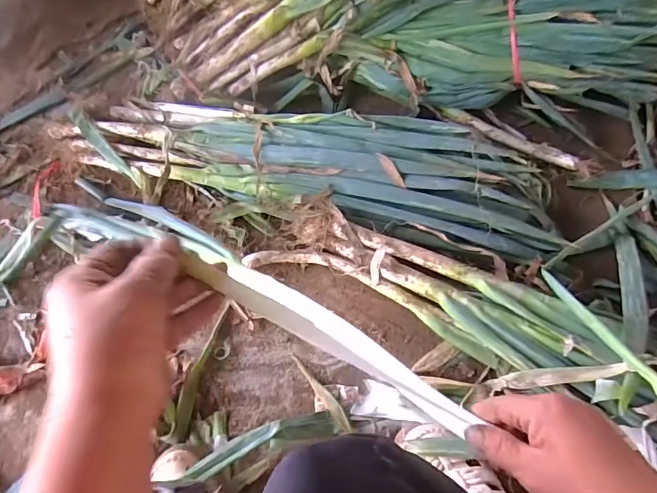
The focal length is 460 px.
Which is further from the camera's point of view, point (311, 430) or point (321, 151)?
point (321, 151)

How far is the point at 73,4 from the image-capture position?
1.265 metres

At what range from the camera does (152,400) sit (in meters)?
0.220

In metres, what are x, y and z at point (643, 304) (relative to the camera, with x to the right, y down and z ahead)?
(0.465, 0.086, 0.676)

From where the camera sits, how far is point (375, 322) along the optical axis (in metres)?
0.765

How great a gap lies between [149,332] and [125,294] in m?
0.022

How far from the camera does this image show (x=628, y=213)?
0.842 m

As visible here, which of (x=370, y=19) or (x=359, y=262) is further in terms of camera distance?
(x=370, y=19)

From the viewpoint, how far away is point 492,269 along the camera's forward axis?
31.22 inches

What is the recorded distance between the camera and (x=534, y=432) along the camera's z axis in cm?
29.5

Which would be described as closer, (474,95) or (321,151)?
(321,151)

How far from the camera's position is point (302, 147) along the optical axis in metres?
0.846

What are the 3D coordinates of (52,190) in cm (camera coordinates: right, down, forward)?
(-56.7, -11.5, 93.9)

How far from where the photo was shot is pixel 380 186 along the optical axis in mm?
811

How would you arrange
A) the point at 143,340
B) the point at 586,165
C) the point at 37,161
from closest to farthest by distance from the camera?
the point at 143,340 → the point at 586,165 → the point at 37,161

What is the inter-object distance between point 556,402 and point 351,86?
0.859 m

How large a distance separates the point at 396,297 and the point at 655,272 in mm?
443

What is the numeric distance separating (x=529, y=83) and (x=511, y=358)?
0.611m

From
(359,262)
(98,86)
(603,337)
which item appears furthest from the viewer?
(98,86)

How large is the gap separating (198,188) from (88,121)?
0.296 metres

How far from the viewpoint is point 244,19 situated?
39.25 inches

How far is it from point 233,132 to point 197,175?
0.361 feet

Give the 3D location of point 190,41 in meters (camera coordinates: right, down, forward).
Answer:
(-0.307, -0.454, 1.017)
